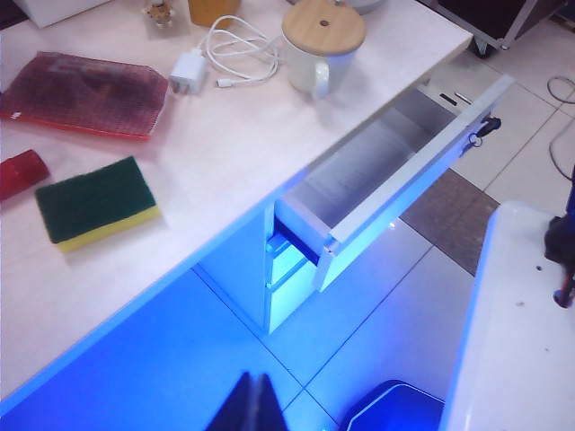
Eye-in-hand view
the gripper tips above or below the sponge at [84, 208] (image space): below
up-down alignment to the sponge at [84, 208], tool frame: 111mm down
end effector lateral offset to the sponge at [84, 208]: 202mm to the left
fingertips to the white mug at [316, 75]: 443mm
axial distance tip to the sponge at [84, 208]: 294mm
